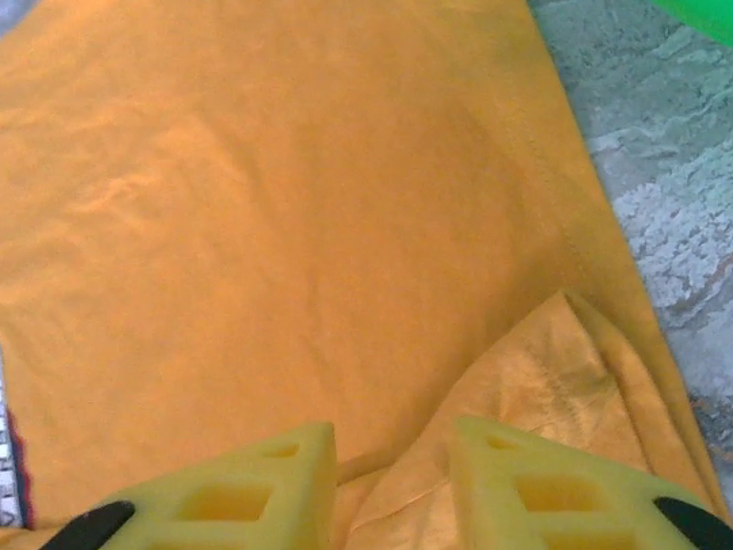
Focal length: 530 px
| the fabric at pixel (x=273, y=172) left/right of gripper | left |
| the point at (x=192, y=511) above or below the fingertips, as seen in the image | below |
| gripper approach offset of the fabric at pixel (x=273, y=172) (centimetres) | 14.5 |
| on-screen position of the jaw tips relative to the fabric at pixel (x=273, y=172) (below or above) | below |
